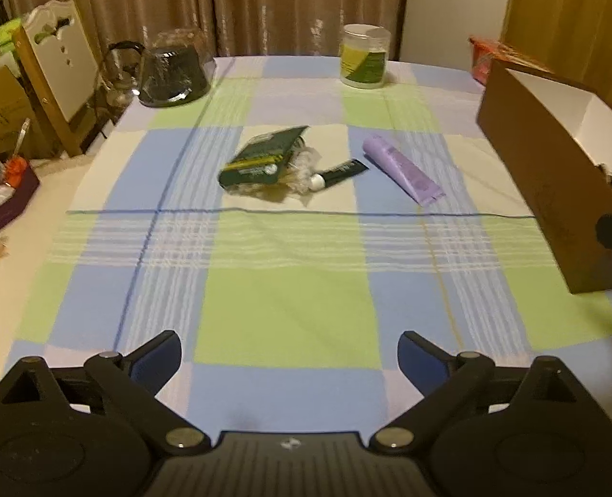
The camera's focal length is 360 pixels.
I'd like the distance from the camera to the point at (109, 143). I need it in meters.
approx. 0.457 meters
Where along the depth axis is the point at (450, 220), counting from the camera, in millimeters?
approx. 371 millimeters
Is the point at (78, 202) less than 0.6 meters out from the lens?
yes
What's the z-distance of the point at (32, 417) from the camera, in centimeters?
approx. 5.2 centimeters
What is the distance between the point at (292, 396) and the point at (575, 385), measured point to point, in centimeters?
approx. 20.9 centimeters
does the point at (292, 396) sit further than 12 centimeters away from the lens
yes
